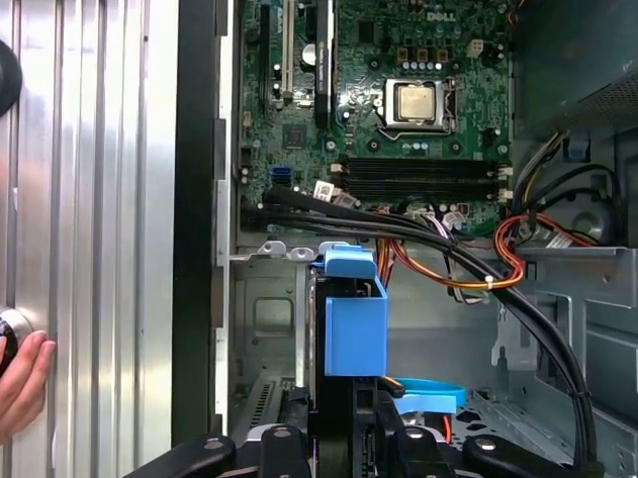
camera depth of the disk at pixel column 353, row 330 (inches) ... 4.9
camera depth of the spot at pixel column 417, row 29 (inches) ... 14.2
camera depth of the spot at pixel column 522, row 211 (inches) ... 13.6
camera depth of the spot at pixel column 442, row 23 (inches) ... 14.4
camera depth of the spot at pixel column 382, row 196 (inches) ... 14.0
camera depth of the spot at pixel column 414, row 438 (inches) ... 4.1
closest to lens, the spot at pixel column 158, row 84 or the spot at pixel column 213, row 116 ... spot at pixel column 213, row 116
